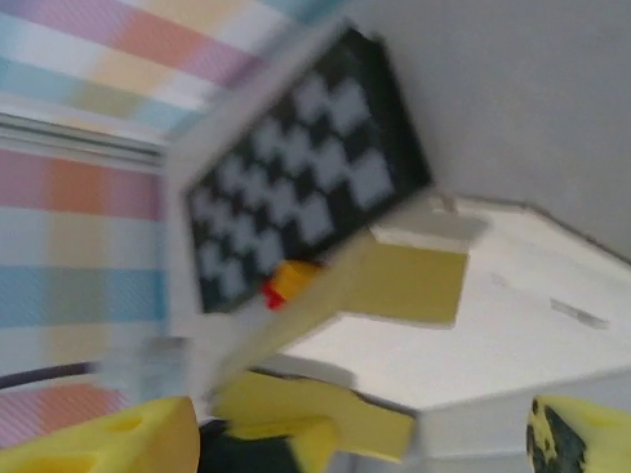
The sideways correction needed to align the end effector with the checkerboard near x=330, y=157 is 1.0 in left.
